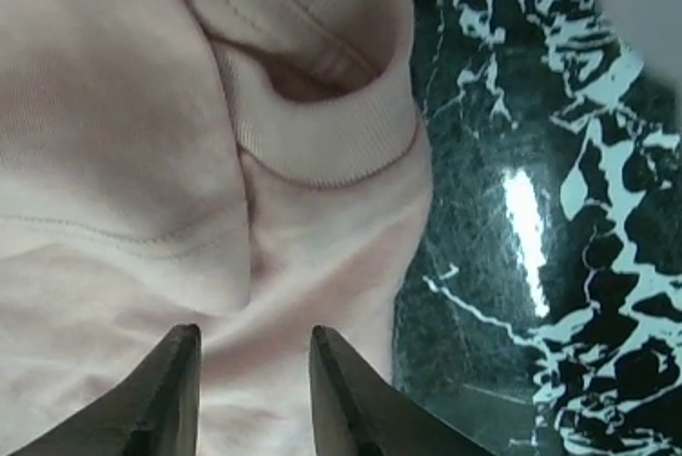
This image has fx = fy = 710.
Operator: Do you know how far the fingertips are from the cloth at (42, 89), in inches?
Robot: 2.7 in
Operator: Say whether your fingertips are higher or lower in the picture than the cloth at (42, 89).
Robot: lower
